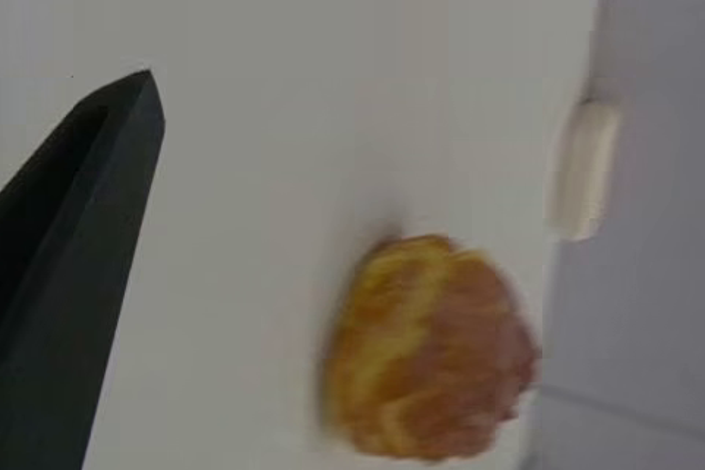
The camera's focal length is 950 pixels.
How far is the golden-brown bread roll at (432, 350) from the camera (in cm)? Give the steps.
True size ≈ 6.9 cm
Edge pixels: (394, 459), (468, 249)
Apparent size = √((468 − 394)² + (459 − 249)²) = 223 px
Distance = focal length × true size ÷ apparent size = 950 × 6.9 ÷ 223 = 29.4 cm
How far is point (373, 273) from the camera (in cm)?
29.3
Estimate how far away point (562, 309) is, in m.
0.76
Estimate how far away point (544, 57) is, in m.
0.46
